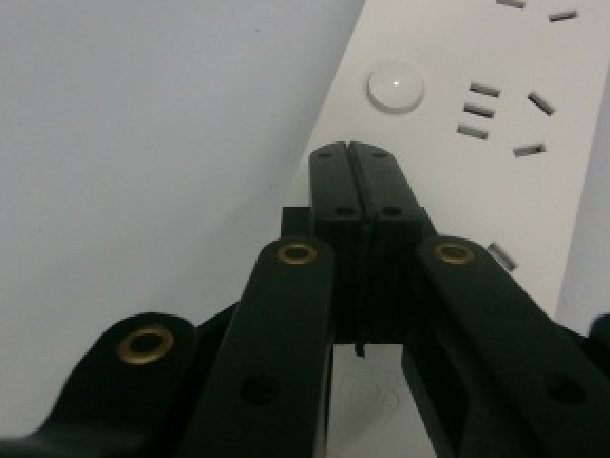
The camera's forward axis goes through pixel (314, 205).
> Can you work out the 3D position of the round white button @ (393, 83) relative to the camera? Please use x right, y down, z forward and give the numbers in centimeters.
(2.2, -3.3, 12.5)
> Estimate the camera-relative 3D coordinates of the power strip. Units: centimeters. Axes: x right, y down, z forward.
(4.2, -3.2, 12.4)
